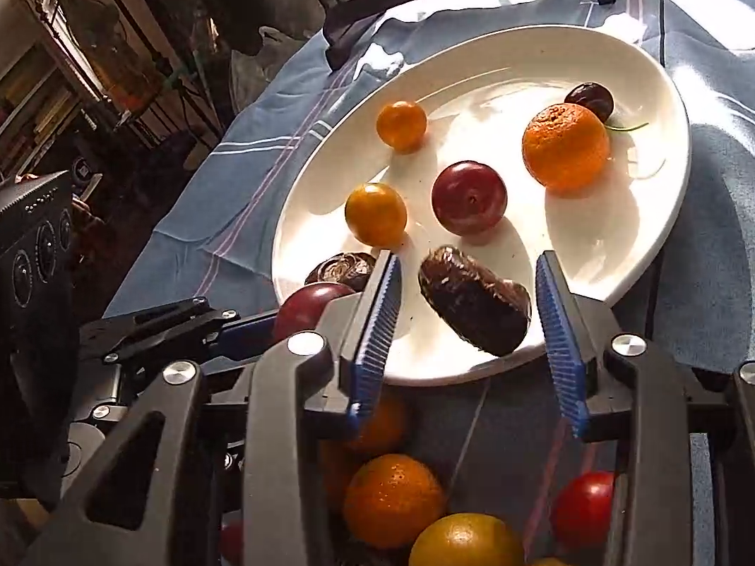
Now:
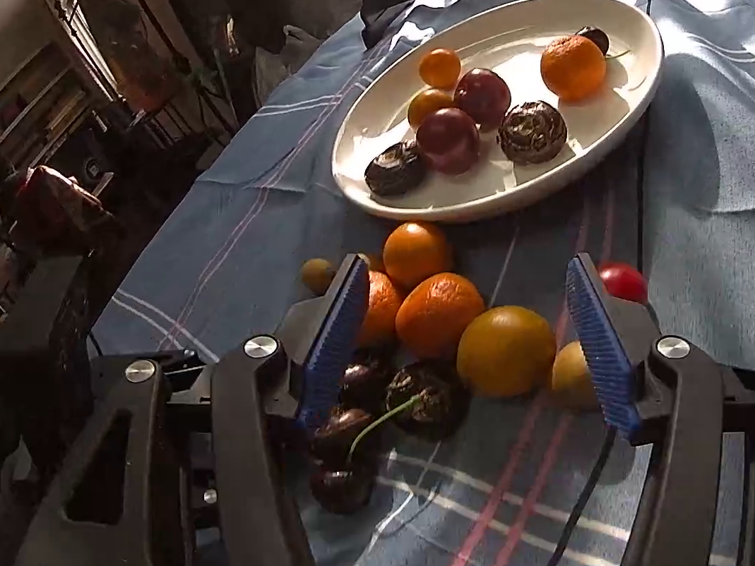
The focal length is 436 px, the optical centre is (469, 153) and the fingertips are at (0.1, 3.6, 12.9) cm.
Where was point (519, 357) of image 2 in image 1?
out of view
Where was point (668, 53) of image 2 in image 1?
[692, 126]
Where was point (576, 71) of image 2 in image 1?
[569, 158]
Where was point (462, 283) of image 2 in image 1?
[416, 481]
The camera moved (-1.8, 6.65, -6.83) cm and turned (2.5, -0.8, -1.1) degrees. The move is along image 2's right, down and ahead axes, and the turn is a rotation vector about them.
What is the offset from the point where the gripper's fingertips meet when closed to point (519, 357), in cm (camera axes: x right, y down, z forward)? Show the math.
Match in image 1: out of view, so can't triangulate
Depth ≈ 15.1 cm
Right of the camera ≈ 1.9 cm
Down from the camera ≈ 7.7 cm
Offset = (right, down, depth) - fingertips = (1.9, 7.7, 15.1) - (0.1, 3.6, 12.9) = (1.8, 4.1, 2.2) cm
Between the fingers? no
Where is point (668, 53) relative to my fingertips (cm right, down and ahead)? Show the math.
Match in image 1: (692, 126)
Lens distortion: too large to triangulate
Depth ≈ 28.8 cm
Right of the camera ≈ 14.5 cm
Down from the camera ≈ -7.3 cm
Offset = (right, down, depth) - fingertips = (14.5, -7.3, 28.8) - (0.1, 3.6, 12.9) = (14.4, -10.9, 15.9) cm
Between the fingers? no
